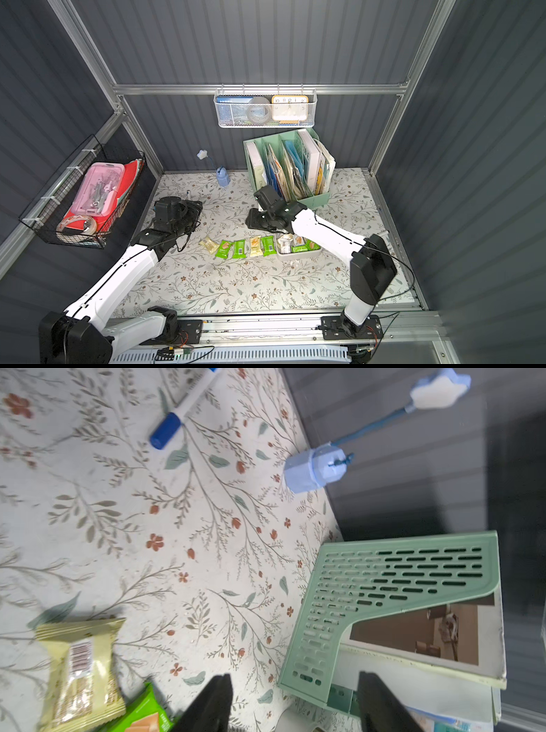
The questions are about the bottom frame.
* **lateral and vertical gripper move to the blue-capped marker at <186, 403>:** left: 4.5 inches / up: 4.3 inches
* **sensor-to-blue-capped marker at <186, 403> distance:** 9.9 inches
